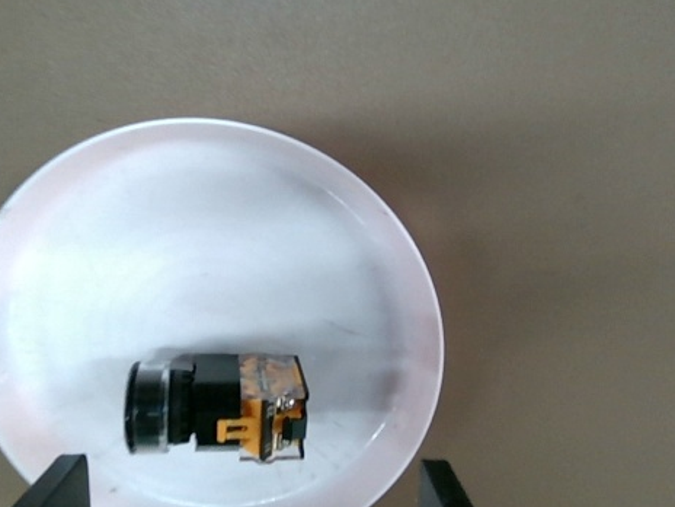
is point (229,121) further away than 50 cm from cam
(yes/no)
No

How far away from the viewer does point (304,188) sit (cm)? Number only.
21.3

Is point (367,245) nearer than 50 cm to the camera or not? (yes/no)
Yes

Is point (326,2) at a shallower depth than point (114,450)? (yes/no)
Yes

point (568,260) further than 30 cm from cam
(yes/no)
No

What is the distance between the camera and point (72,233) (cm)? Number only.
21.4

